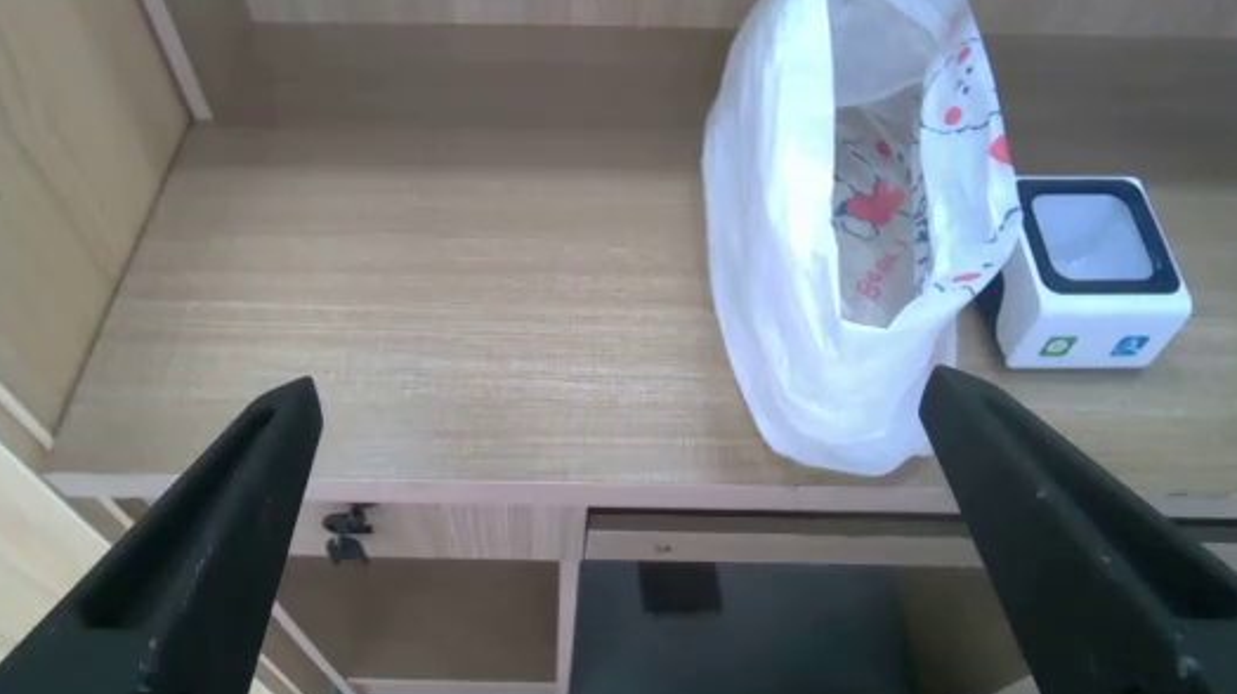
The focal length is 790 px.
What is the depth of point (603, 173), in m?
0.560
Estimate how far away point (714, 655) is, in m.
1.035
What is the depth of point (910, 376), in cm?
37.1
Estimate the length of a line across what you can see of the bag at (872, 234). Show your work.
Real size ≈ 16.4 cm
Edge pixels: (709, 234), (1018, 234)
Apparent size = 1018 - 709 = 309 px
